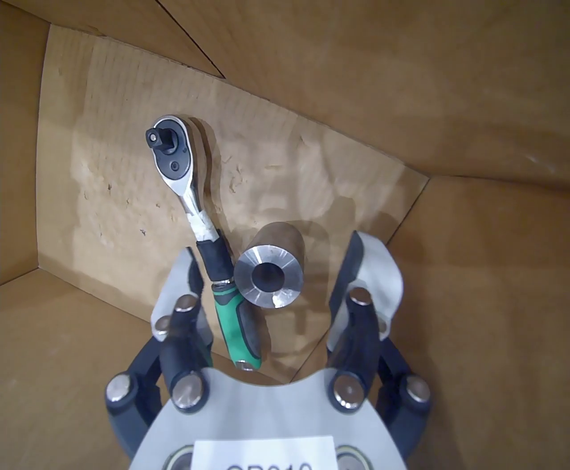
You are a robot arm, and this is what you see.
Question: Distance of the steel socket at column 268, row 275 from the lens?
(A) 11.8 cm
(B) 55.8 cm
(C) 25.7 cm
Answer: (A) 11.8 cm

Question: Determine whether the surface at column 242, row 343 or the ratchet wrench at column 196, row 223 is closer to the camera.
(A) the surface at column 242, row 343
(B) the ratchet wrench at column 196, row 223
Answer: (B) the ratchet wrench at column 196, row 223

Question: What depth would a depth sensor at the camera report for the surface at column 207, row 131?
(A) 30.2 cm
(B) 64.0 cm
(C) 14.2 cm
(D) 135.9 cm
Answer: (C) 14.2 cm

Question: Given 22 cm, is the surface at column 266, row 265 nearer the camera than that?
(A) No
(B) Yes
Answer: (B) Yes

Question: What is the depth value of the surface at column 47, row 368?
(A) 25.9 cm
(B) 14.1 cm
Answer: (B) 14.1 cm

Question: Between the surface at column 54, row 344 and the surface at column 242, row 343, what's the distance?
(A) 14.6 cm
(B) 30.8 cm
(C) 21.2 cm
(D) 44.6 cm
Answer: (A) 14.6 cm

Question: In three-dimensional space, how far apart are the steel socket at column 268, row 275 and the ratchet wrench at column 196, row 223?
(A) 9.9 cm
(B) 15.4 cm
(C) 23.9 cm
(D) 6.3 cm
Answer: (D) 6.3 cm

